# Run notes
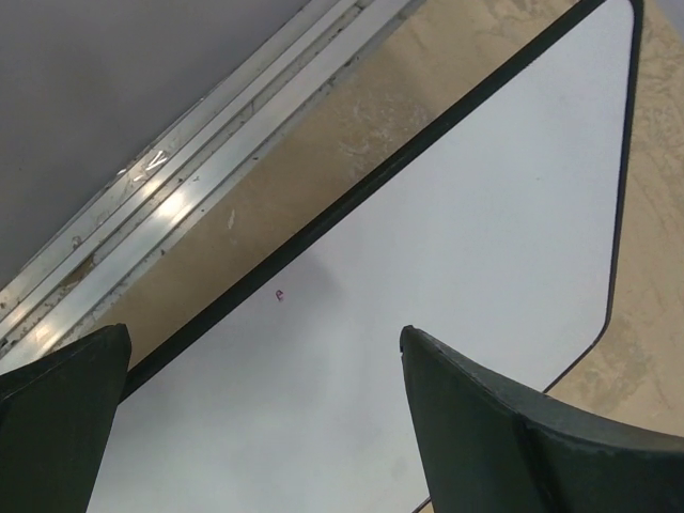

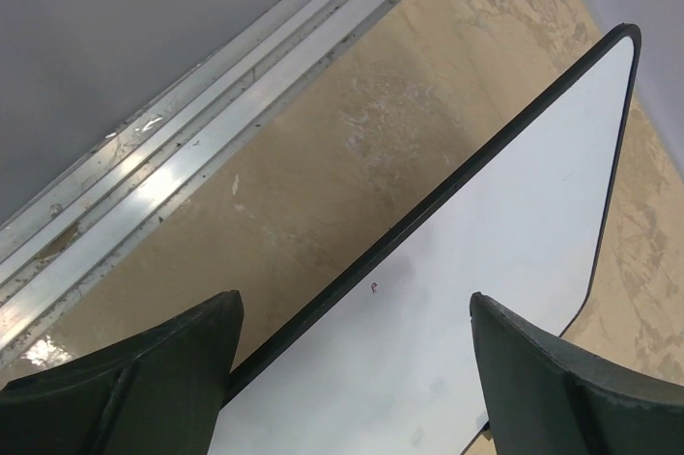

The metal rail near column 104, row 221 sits 225 mm from the gripper's fingertips.
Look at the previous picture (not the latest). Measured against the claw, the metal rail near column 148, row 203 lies left.
